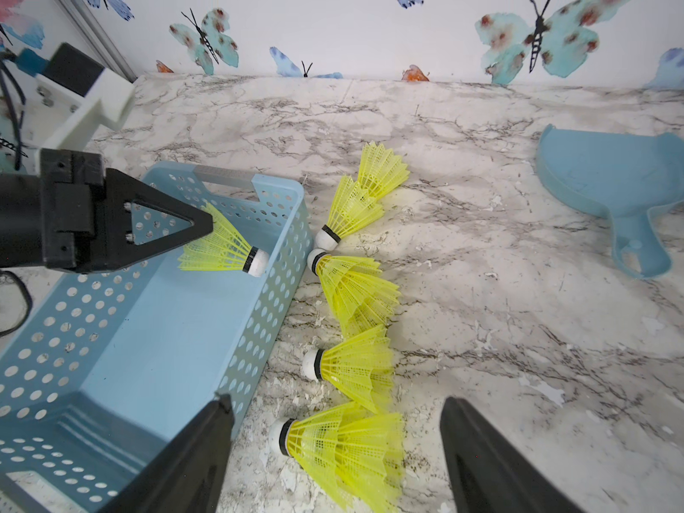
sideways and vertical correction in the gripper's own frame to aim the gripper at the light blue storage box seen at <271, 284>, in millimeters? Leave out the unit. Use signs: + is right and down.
(-53, 49)
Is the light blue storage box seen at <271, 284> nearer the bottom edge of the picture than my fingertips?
no
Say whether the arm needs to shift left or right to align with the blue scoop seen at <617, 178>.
right
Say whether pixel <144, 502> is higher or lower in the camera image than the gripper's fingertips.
lower
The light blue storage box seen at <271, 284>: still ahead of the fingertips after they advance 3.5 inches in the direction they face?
yes
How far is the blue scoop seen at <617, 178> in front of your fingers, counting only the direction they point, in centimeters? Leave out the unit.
25.4
